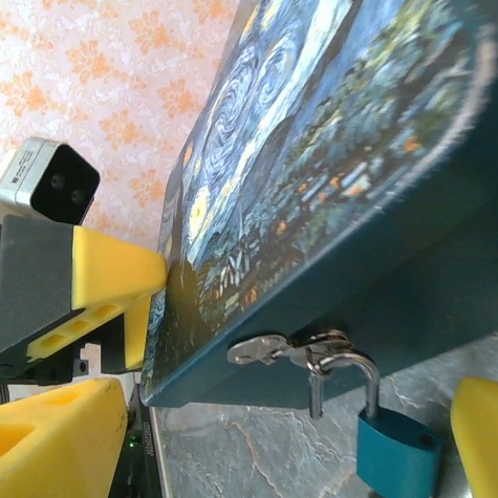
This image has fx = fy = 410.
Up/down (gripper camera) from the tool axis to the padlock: down
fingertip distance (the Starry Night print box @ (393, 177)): 57 mm
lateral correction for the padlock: right
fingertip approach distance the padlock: 10 mm
